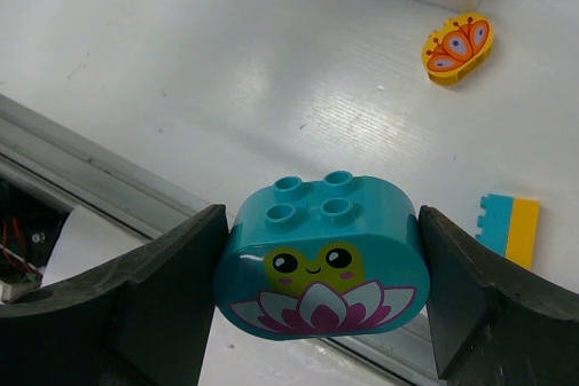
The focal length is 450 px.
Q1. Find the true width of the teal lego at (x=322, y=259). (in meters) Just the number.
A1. 0.055

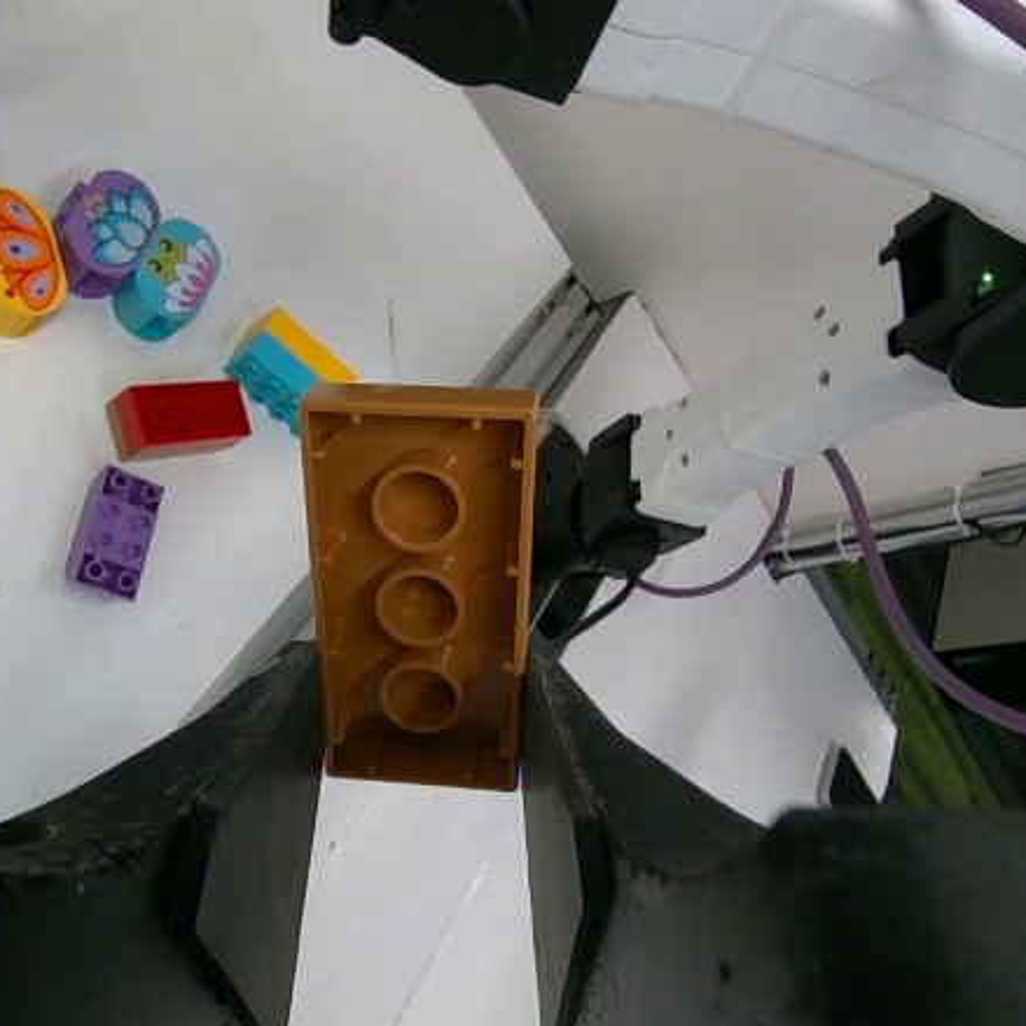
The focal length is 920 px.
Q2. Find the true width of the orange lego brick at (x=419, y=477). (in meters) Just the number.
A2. 0.032

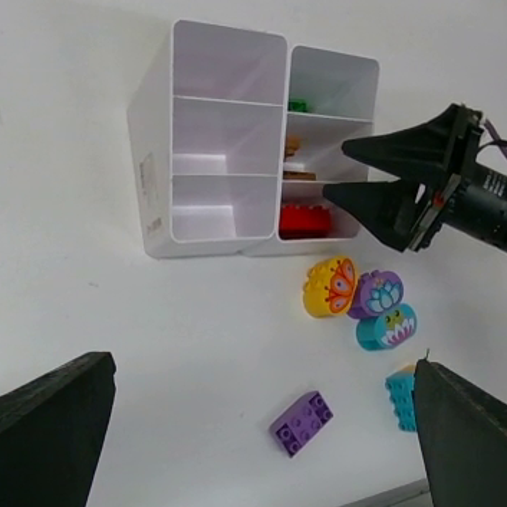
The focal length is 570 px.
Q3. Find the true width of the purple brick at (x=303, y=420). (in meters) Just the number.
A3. 0.035

